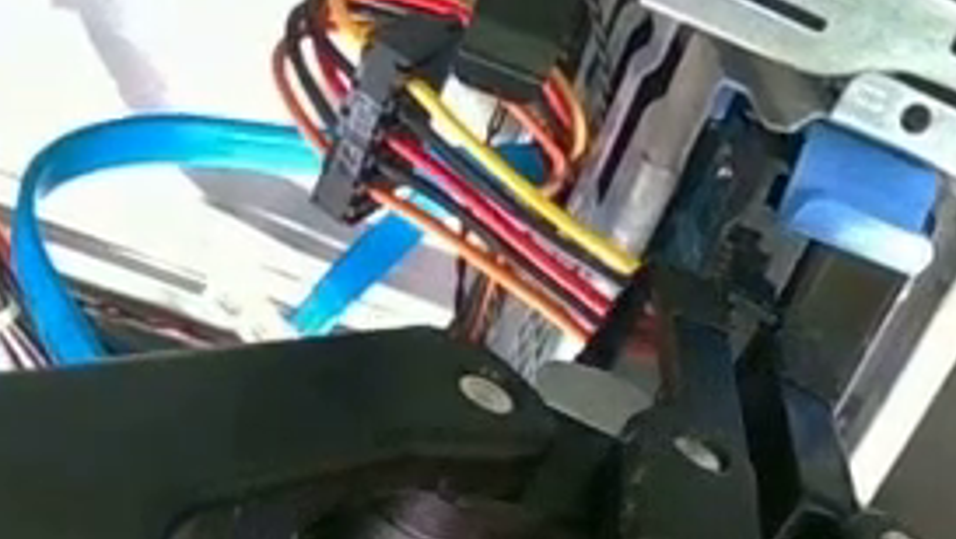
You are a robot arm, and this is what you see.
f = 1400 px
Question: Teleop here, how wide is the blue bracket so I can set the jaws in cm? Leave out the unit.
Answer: 1.6

